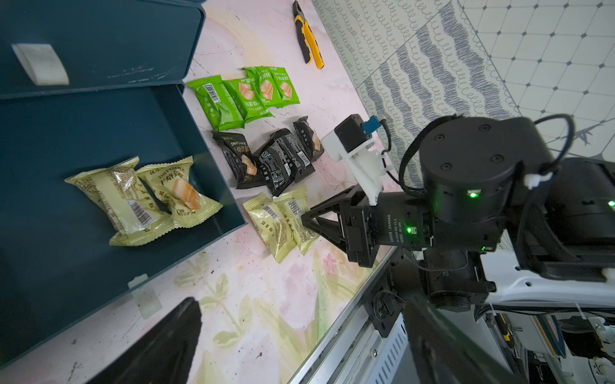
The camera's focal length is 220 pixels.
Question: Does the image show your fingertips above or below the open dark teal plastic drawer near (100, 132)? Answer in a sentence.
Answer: The fingertips appear below the open dark teal plastic drawer near (100, 132) in the image.

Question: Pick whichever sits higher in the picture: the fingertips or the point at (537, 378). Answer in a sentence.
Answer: The fingertips are higher in the picture.

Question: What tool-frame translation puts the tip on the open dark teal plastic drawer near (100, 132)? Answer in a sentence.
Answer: Getting the fingertips onto the open dark teal plastic drawer near (100, 132) requires moving 20.4 cm to the left, 3.6 cm up and 15.4 cm forward.

